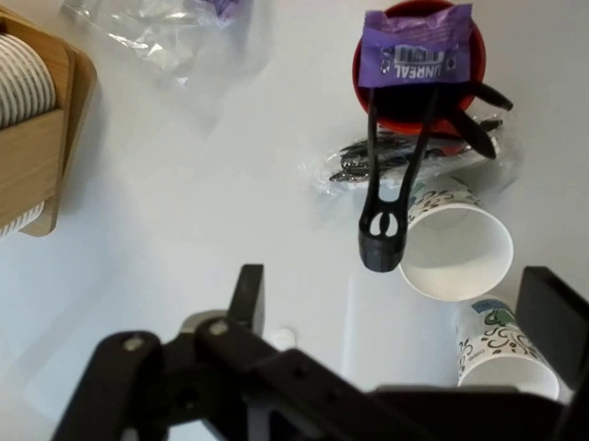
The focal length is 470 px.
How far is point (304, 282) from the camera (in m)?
0.543
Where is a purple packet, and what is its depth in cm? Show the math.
Position in the image: (415, 47)
Endpoints: (361, 49), (469, 43)
Apparent size = sqrt((469 - 361)^2 + (49 - 43)^2) = 108 px
True size: about 6.9 cm
Depth = focal length * true size / apparent size = 470 * 6.9 / 108 = 30.0 cm
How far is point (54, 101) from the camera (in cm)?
44.2
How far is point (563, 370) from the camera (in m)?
0.134
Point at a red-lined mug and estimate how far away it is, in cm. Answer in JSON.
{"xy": [404, 94], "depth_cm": 33.8}
